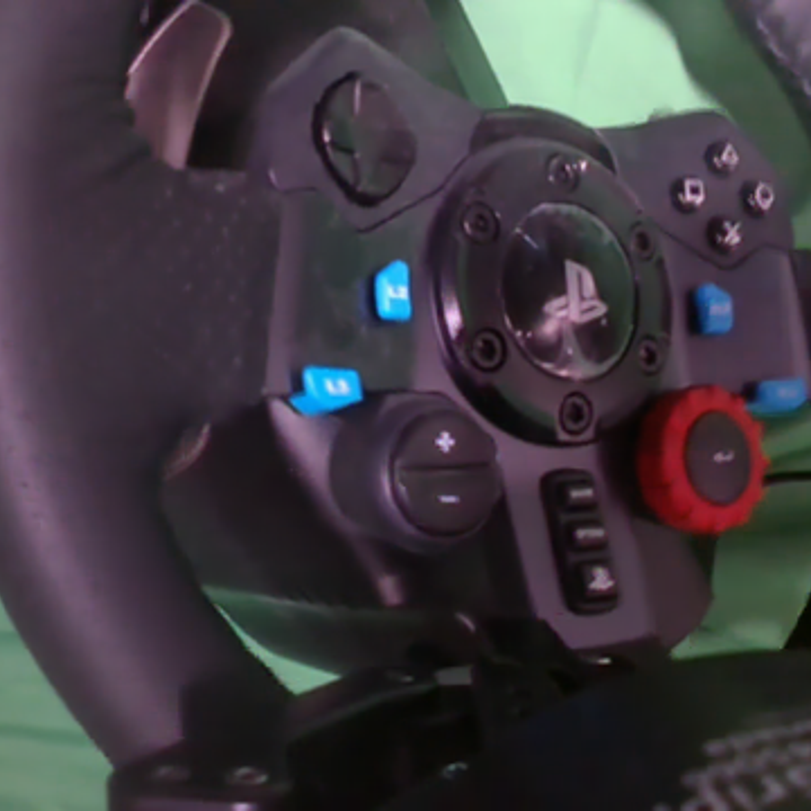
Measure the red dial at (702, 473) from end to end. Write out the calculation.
Real size ≈ 3.4 cm
Edges: (702, 388), (702, 532)
Size in the image = 532 - 388 = 144 px
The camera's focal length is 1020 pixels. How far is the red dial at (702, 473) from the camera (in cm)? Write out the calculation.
Depth = focal length × real size / size in the image = 1020 × 3.4 / 144 = 24.1 cm
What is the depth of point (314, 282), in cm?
19.6
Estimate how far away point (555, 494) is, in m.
0.226
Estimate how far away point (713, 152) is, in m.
0.261
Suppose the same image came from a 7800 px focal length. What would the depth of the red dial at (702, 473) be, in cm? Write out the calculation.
Depth = focal length × real size / size in the image = 7800 × 3.4 / 144 = 184.2 cm
